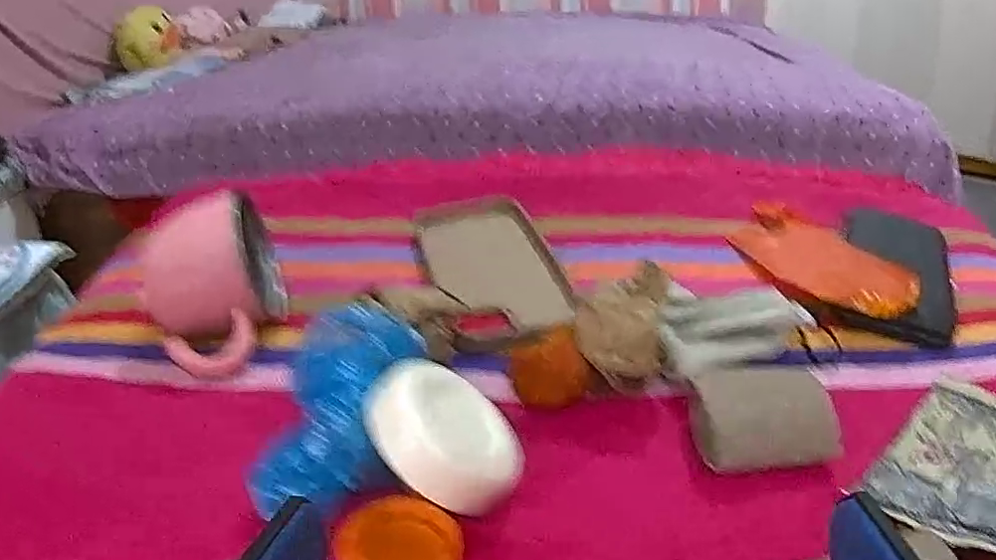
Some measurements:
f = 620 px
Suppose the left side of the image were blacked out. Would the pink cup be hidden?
yes
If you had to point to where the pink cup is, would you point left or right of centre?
left
